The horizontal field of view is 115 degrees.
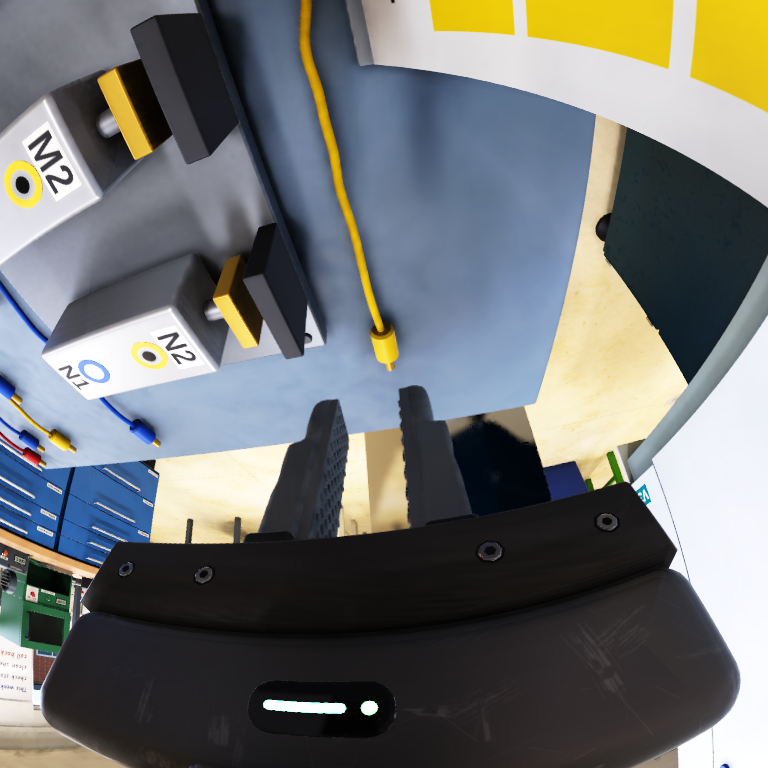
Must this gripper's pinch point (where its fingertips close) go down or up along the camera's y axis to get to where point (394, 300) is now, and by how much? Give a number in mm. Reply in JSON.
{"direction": "up", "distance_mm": 59}

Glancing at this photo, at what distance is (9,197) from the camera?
7.5 centimetres

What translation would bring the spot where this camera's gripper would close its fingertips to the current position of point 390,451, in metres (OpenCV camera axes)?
(0.027, 0.222, 1.159)

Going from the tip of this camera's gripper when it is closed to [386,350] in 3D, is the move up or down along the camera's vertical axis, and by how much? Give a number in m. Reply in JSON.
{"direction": "up", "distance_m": 0.032}

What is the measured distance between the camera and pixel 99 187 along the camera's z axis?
0.088 metres

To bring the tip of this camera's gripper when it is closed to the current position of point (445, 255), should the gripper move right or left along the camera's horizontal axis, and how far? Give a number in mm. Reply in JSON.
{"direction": "right", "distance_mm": 36}

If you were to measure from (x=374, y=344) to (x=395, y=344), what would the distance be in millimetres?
13

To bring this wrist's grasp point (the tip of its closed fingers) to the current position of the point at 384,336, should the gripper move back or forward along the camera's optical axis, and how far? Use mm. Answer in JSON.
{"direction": "forward", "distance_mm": 62}

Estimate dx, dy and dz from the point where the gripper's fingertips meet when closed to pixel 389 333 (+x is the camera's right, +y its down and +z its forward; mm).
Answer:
(7, -41, 63)

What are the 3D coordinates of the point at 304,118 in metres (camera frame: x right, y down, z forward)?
(-0.032, -0.105, 0.124)

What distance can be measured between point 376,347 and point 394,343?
0.011 meters

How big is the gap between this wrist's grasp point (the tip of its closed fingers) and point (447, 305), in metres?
0.095

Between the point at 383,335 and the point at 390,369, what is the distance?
0.035m

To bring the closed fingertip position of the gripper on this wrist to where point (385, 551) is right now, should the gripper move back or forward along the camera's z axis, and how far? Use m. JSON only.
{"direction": "back", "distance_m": 0.093}

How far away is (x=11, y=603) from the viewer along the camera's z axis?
1057 millimetres

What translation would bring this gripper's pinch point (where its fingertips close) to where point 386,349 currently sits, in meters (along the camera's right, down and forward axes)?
(0.006, -0.032, 0.070)

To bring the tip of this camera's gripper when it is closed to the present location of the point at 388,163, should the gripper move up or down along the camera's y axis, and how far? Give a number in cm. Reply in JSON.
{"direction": "up", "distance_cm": 10.6}

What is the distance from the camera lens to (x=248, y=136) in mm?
120

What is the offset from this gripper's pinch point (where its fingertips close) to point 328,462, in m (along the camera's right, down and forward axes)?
(-0.013, 0.012, -0.038)

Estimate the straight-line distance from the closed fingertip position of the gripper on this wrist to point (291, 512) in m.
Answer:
0.068
